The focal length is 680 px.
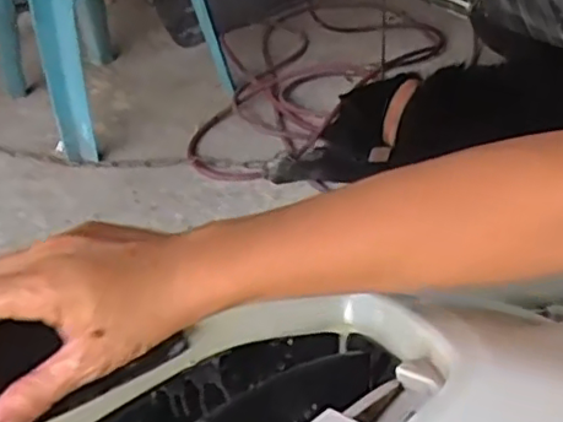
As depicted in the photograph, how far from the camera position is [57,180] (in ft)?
4.87

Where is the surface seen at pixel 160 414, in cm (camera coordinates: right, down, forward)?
(-7.2, 12.4, 46.5)

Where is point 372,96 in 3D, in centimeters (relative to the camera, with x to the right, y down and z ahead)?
(17.8, -22.4, 131.3)

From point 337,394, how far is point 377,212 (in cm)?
14.5

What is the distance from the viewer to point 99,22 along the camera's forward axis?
1811 mm

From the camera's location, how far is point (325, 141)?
1427 mm

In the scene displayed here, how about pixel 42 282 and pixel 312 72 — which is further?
pixel 312 72

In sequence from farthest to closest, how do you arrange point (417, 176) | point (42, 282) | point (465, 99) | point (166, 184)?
1. point (166, 184)
2. point (465, 99)
3. point (42, 282)
4. point (417, 176)

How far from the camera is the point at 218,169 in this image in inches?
56.10

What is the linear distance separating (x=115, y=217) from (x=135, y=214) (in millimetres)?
37

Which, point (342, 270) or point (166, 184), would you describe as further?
point (166, 184)

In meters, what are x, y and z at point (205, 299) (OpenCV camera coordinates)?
(-0.041, 0.049, 0.414)

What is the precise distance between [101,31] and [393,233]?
5.294 feet

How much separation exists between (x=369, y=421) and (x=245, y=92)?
4.288 ft

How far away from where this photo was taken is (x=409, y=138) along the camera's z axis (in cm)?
130.3

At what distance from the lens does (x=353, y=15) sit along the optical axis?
2014 millimetres

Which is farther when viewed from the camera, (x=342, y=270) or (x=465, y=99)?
(x=465, y=99)

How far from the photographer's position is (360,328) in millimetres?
513

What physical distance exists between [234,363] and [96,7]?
4.911 ft

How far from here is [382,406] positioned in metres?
0.38

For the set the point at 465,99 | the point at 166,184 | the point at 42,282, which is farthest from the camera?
the point at 166,184

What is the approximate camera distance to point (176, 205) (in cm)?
138.4

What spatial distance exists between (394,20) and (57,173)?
102.5cm
